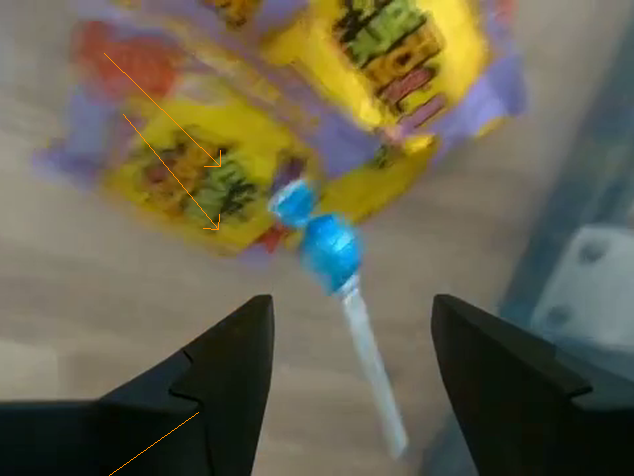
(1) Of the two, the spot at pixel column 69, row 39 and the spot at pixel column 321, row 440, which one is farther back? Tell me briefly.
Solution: Looks like the spot at pixel column 321, row 440.
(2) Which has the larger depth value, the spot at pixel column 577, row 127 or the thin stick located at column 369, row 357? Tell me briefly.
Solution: That would be the thin stick located at column 369, row 357.
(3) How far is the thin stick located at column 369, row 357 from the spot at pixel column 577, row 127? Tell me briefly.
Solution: Around 14.0 centimeters, point to point.
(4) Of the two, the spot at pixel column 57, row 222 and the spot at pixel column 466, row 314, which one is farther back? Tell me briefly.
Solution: The spot at pixel column 57, row 222 is more distant.
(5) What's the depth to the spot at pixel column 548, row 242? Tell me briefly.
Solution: 19.4 centimeters from the camera.
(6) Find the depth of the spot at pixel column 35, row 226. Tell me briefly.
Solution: Looks like 18.9 centimeters.
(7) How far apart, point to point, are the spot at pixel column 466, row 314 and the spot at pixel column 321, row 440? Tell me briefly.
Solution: It comes to 18.0 centimeters.
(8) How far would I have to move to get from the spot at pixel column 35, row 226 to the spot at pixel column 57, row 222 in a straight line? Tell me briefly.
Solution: ~1.1 centimeters
